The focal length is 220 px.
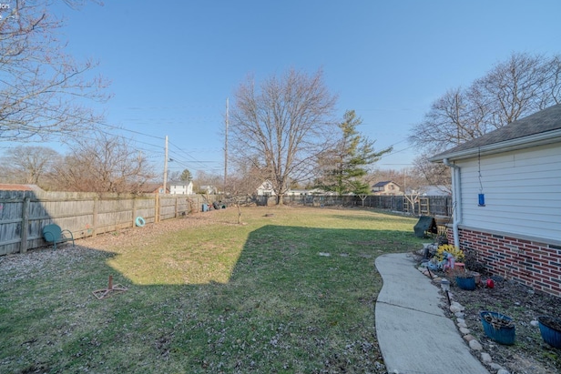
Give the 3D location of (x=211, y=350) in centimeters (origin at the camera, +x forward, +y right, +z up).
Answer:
(216, -67, -159)

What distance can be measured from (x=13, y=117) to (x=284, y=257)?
556 cm

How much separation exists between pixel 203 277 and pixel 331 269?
8.17 feet

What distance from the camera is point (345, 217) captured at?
14.4 metres

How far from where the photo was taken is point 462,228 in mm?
4902

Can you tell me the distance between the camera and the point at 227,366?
1.97m

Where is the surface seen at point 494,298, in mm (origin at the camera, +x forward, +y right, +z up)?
(3335, 3126, -1627)

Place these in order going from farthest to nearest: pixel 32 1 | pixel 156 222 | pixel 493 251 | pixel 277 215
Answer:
pixel 277 215
pixel 156 222
pixel 493 251
pixel 32 1

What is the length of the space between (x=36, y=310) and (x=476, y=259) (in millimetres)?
7136

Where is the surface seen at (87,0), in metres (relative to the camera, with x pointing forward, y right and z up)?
(3.26, -2.90, 2.80)

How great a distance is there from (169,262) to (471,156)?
6.70 meters

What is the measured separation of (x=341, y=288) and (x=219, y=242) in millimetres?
4266

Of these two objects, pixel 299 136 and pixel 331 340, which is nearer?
pixel 331 340

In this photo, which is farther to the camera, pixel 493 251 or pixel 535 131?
pixel 493 251

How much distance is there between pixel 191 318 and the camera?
8.88ft

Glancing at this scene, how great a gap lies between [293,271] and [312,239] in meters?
3.14

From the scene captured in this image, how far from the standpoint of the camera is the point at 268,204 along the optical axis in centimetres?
2439

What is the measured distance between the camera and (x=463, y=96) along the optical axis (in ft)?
49.1

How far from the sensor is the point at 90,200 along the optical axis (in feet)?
23.3

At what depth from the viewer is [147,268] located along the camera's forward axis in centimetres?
445

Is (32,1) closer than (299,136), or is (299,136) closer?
(32,1)

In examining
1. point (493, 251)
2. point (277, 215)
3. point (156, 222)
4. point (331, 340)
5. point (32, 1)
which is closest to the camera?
point (331, 340)

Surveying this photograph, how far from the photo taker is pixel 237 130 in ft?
68.5
